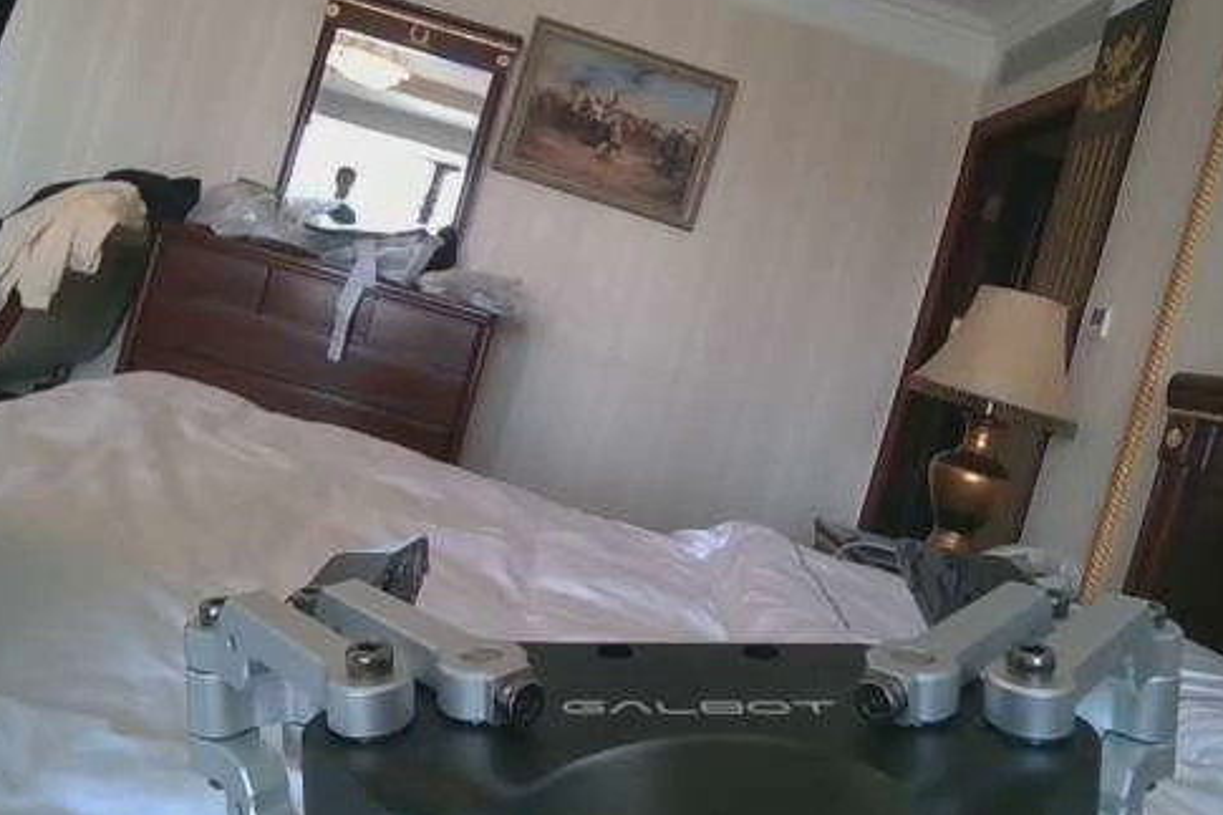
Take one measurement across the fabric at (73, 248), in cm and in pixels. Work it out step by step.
Real size ≈ 27.6 cm
Opposite edges: (40, 203), (92, 274)
Size in the image = sqrt((92 - 40)^2 + (274 - 203)^2) = 88 px
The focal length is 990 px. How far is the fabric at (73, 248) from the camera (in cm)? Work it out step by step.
Distance = focal length * real size / size in the image = 990 * 27.6 / 88 = 310.5 cm
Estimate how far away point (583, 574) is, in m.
1.372
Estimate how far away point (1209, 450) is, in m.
2.008
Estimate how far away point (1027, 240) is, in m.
3.803
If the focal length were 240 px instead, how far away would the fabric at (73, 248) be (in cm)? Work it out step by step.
Distance = focal length * real size / size in the image = 240 * 27.6 / 88 = 75.3 cm
